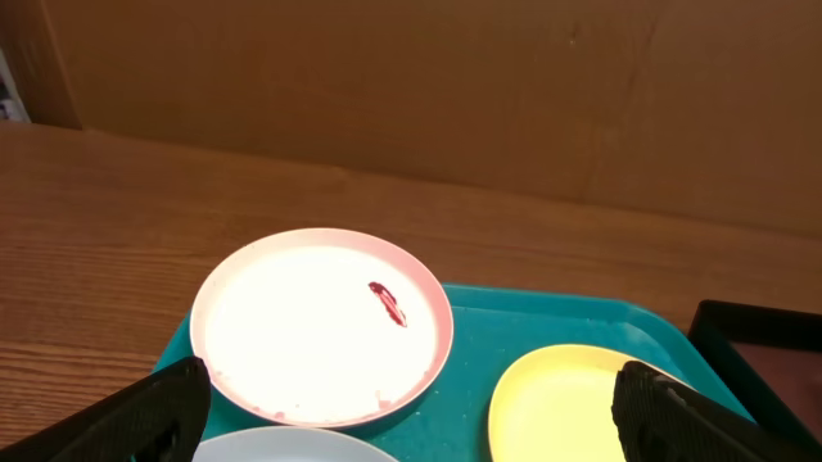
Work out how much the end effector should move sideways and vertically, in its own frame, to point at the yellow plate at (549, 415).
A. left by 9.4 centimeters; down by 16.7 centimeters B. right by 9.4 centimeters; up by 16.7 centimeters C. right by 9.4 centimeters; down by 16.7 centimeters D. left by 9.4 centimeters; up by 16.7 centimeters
C

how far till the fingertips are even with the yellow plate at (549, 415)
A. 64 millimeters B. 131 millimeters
B

